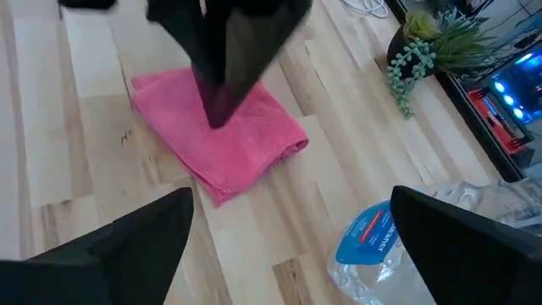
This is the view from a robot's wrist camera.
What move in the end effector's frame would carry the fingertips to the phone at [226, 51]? left: 4.1 centimetres, then up: 5.5 centimetres, then forward: 10.9 centimetres
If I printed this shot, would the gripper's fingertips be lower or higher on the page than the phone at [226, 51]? lower
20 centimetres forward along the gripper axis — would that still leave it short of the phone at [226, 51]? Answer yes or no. no
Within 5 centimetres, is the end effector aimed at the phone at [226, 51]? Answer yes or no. no
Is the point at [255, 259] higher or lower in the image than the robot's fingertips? lower
